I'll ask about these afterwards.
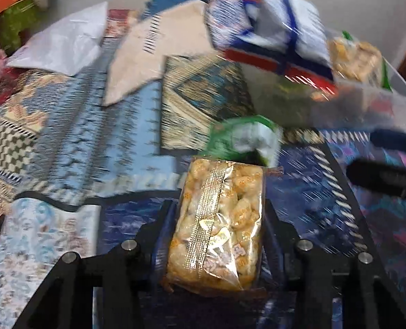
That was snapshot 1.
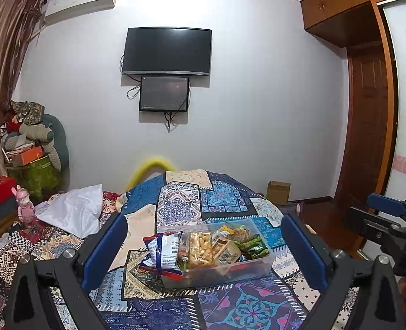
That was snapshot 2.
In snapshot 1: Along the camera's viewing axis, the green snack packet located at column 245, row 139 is 0.155 metres out.
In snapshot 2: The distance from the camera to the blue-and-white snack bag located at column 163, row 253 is 0.324 metres.
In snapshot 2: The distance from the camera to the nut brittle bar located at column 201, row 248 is 0.342 metres.
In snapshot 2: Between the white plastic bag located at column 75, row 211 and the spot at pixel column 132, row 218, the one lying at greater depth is the white plastic bag located at column 75, row 211.
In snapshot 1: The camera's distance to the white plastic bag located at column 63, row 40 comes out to 0.525 metres.
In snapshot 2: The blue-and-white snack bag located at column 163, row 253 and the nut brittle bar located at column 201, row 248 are 0.075 metres apart.
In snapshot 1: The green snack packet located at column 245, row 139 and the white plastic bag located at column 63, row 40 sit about 0.766 metres from each other.
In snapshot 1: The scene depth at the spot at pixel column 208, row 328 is 0.105 metres.
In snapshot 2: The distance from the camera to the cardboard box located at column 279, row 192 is 1.506 metres.
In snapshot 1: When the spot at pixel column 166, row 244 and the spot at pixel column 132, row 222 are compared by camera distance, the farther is the spot at pixel column 132, row 222.
